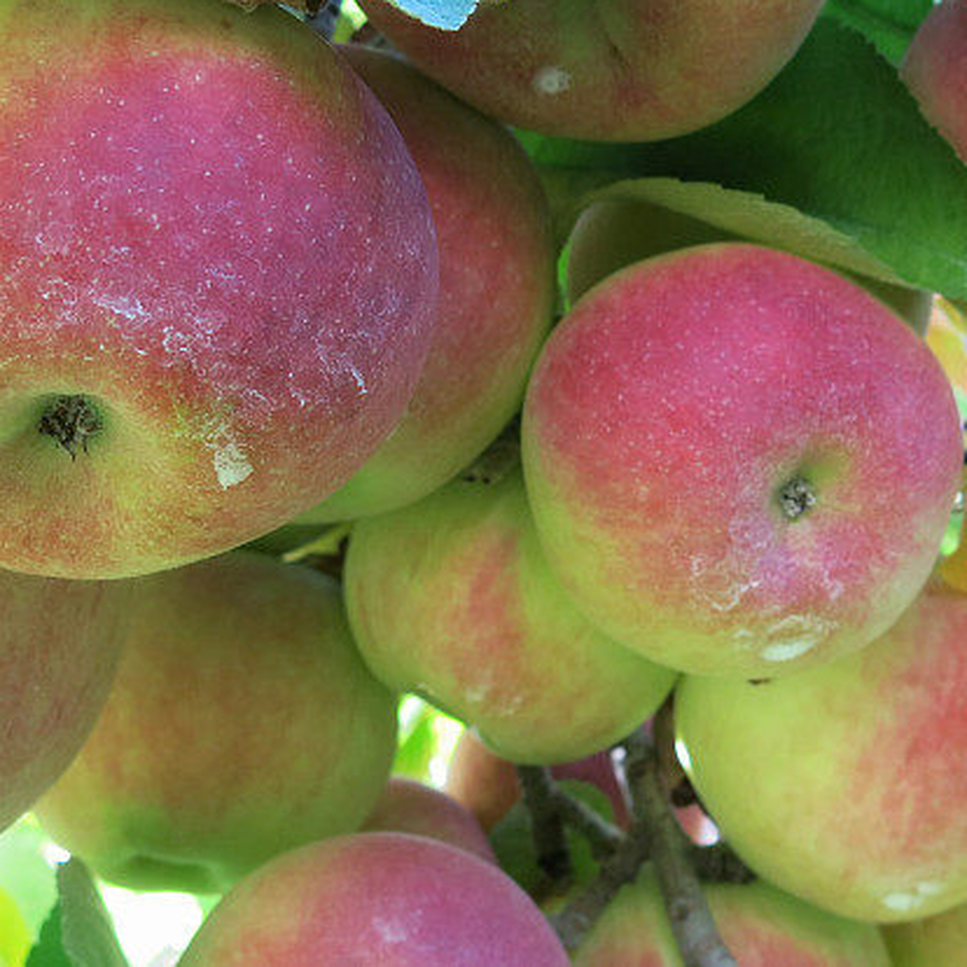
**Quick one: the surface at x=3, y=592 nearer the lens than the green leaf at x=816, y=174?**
yes

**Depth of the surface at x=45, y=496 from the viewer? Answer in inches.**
The depth is 12.2 inches.

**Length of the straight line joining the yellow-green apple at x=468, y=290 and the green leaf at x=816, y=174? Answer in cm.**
6.5 centimeters or so.

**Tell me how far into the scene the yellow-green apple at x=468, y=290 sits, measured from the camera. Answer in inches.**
14.5 inches or so.

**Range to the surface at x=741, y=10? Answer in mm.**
The surface at x=741, y=10 sits about 355 millimeters away.

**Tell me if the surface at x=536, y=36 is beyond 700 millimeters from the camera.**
no

